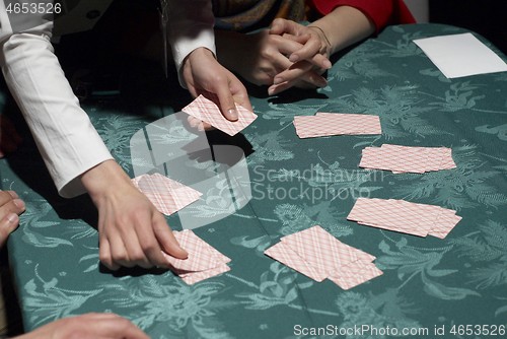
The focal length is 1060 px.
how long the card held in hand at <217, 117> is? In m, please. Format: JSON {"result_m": 0.08}
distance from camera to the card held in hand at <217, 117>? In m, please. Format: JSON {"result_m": 1.25}
